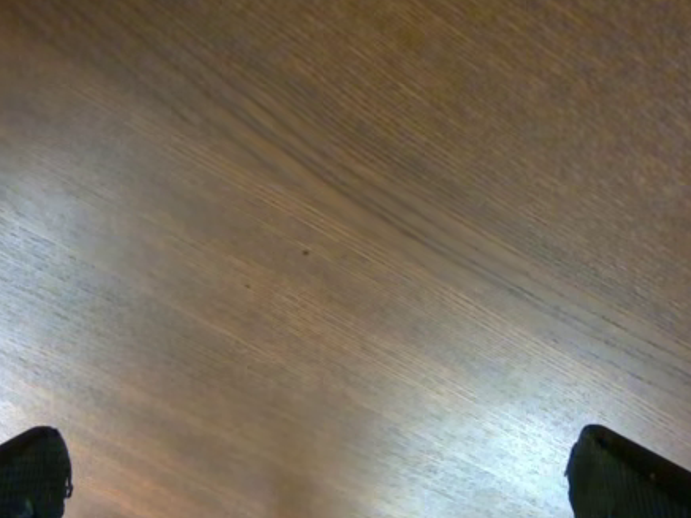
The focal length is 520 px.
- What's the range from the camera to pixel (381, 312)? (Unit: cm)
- The depth is 28 cm.
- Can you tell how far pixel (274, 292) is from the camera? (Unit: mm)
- The camera is 283 mm from pixel (274, 292).
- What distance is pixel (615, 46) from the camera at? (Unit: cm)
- Close to 22 cm.
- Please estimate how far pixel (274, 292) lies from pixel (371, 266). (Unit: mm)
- Straight line: 56 mm.
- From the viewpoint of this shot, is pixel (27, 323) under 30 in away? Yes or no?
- yes
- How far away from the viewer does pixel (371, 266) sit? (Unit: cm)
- That's 27 cm.
